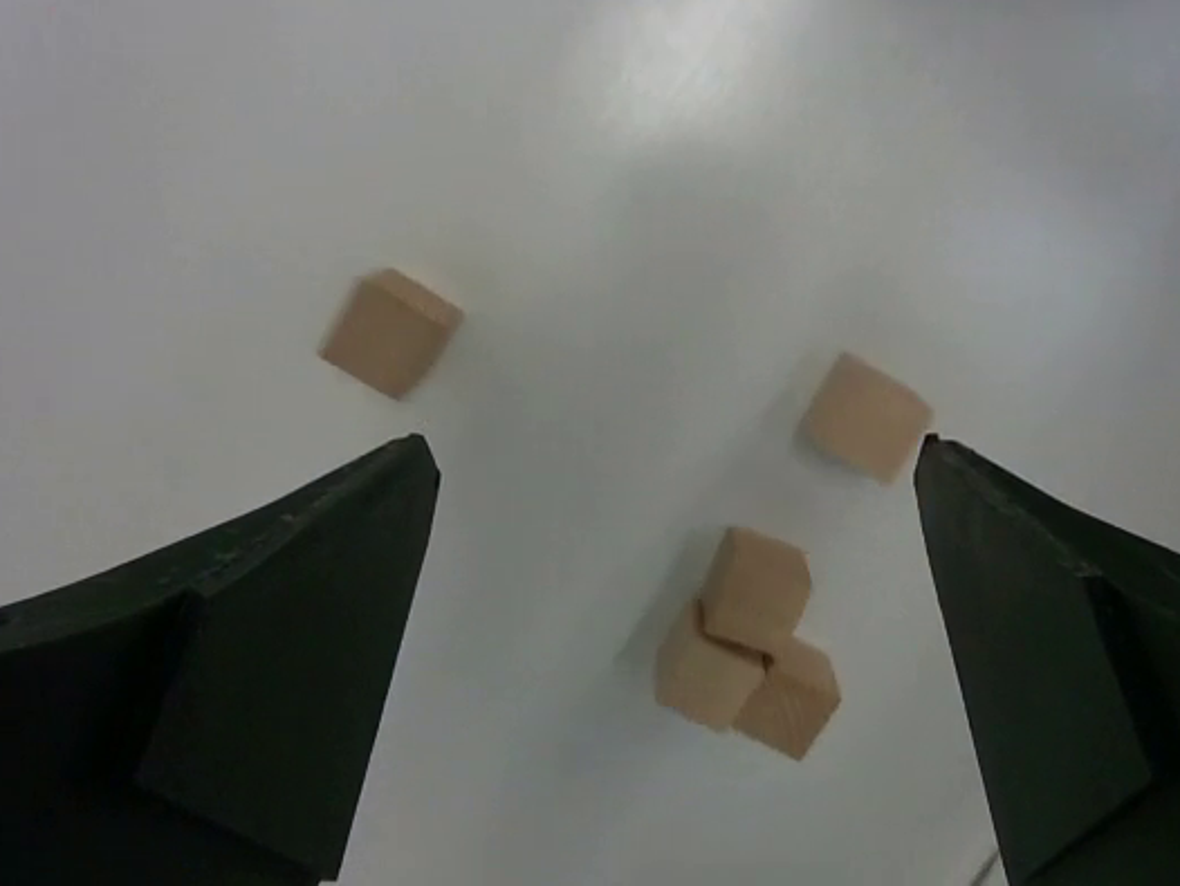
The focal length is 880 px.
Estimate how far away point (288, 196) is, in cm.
29.7
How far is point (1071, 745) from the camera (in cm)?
8.8
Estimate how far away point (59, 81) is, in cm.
28.6
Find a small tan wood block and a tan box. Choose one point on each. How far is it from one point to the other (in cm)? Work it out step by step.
Small tan wood block: at (705, 678), depth ≈ 30.9 cm
Tan box: at (795, 705), depth ≈ 31.4 cm
Difference in the image plane ≈ 3.4 cm
Depth difference = 31.4 - 30.9 = 0.5 cm
Straight-line distance = sqrt(difference in the image plane^2 + depth difference^2) = sqrt(3.4^2 + 0.5^2) = 3.4 cm
